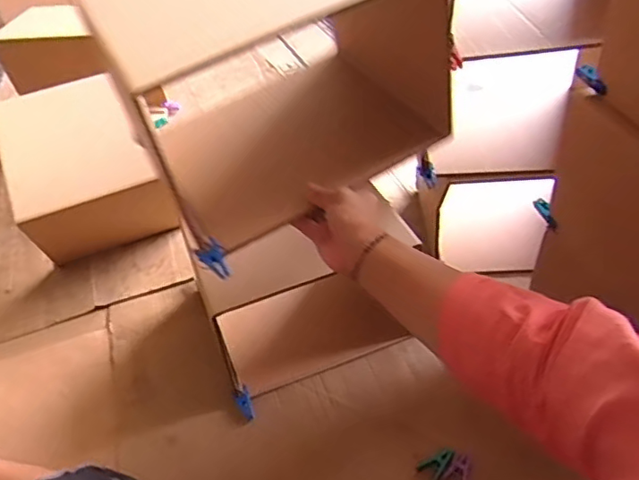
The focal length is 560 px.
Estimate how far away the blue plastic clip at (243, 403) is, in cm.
77.2
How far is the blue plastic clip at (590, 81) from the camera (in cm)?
62.9
